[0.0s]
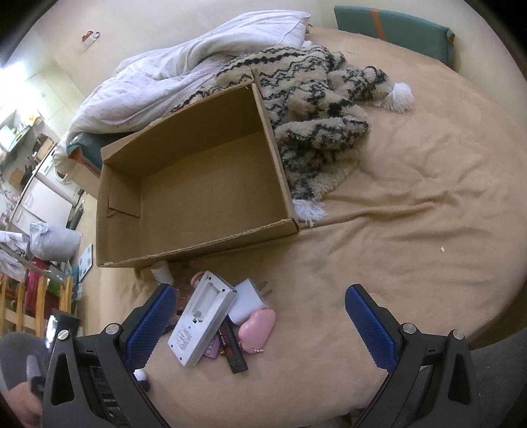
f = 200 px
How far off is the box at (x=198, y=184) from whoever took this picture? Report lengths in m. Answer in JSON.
{"value_m": 0.318}

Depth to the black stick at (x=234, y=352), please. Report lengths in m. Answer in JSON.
{"value_m": 0.196}

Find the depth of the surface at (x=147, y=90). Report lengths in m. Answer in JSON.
{"value_m": 0.459}

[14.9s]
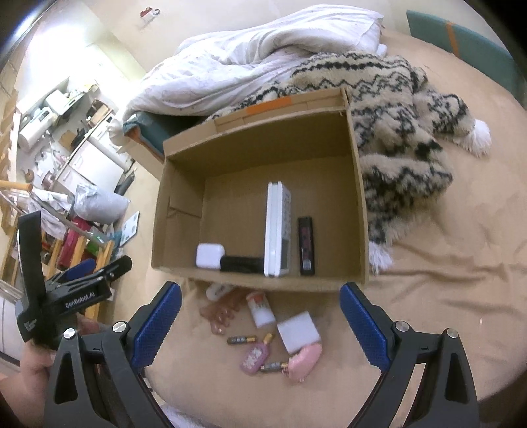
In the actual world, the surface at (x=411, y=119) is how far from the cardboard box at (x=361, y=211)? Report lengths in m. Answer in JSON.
{"value_m": 0.222}

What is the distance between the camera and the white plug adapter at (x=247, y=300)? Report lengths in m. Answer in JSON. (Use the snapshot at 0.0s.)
{"value_m": 0.217}

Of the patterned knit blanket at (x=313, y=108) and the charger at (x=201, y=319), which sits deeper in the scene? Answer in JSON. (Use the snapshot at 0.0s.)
{"value": "patterned knit blanket"}

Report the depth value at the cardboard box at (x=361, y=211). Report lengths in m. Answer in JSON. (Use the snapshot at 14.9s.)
{"value_m": 0.173}

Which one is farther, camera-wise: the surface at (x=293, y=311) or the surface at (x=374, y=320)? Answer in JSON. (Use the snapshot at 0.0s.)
{"value": "surface at (x=293, y=311)"}

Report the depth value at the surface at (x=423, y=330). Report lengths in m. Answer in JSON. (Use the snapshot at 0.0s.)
{"value_m": 0.152}

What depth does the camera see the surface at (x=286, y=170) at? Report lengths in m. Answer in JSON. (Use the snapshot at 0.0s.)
{"value_m": 0.269}

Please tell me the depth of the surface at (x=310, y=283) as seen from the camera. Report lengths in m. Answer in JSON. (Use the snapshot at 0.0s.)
{"value_m": 0.224}

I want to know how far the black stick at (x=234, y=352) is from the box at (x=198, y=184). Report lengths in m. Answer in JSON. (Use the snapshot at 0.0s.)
{"value_m": 0.255}

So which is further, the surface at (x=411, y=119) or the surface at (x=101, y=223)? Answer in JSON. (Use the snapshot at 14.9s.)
{"value": "surface at (x=101, y=223)"}

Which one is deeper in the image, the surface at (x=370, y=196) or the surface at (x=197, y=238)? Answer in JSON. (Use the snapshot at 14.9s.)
{"value": "surface at (x=197, y=238)"}

